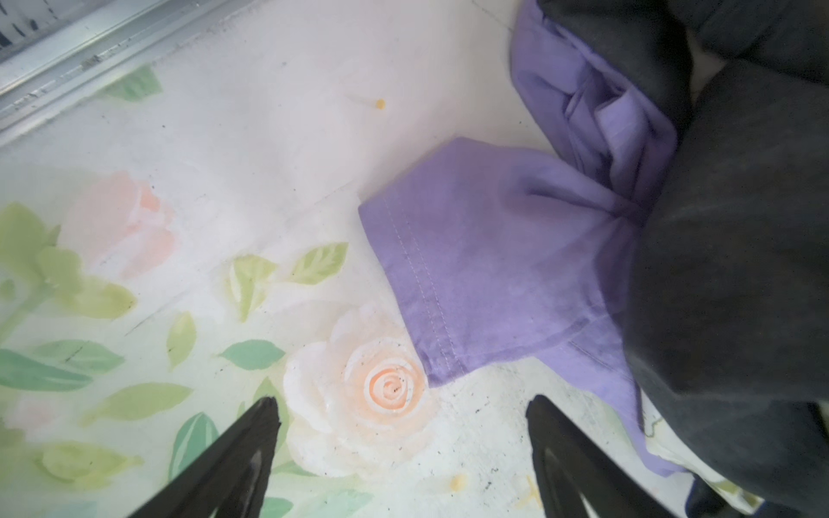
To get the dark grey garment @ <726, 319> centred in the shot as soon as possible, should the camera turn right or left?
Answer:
right
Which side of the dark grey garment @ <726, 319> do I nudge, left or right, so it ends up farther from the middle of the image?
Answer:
left
